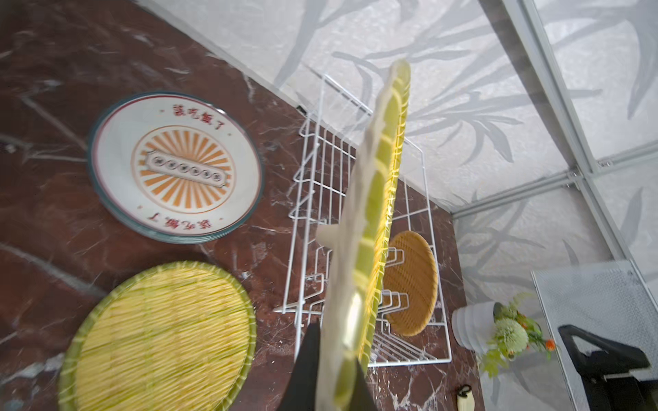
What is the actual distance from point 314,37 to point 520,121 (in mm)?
536

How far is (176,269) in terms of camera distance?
282mm

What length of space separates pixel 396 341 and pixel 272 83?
59.8cm

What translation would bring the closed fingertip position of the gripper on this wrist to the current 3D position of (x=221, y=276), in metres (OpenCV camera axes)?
(-0.143, 0.040, 0.215)

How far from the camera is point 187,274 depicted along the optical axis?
290mm

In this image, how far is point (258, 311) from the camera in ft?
1.14

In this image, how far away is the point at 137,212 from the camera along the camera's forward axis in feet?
0.86

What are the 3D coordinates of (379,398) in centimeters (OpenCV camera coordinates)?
(9.6, 33.9, 43.1)

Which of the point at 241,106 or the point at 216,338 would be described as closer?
the point at 216,338

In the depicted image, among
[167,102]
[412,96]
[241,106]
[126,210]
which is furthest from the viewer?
[412,96]

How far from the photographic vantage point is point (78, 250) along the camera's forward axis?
250mm

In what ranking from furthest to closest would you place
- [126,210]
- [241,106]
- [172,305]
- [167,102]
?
1. [241,106]
2. [167,102]
3. [172,305]
4. [126,210]

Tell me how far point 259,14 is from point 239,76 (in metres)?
0.11

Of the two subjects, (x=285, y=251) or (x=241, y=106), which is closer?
(x=285, y=251)

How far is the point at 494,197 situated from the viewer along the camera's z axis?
2.791 ft

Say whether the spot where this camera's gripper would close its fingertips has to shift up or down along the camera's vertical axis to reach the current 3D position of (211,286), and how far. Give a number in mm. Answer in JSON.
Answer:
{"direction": "down", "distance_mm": 50}

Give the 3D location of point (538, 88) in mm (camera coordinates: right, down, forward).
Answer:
(461, -237, 505)

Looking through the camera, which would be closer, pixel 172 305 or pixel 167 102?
pixel 172 305

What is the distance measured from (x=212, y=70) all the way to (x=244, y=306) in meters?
0.39

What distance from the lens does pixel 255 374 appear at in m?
0.32

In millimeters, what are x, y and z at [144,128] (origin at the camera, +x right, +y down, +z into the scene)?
(-239, -92, 300)

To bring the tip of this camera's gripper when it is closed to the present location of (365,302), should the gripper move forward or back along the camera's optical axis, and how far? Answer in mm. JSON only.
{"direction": "back", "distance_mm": 38}

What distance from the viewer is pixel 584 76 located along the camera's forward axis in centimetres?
47.5

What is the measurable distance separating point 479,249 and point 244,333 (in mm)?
867

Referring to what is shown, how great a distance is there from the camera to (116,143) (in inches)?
10.71

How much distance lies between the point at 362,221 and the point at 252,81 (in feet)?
1.66

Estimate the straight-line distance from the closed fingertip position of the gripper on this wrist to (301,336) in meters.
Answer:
0.25
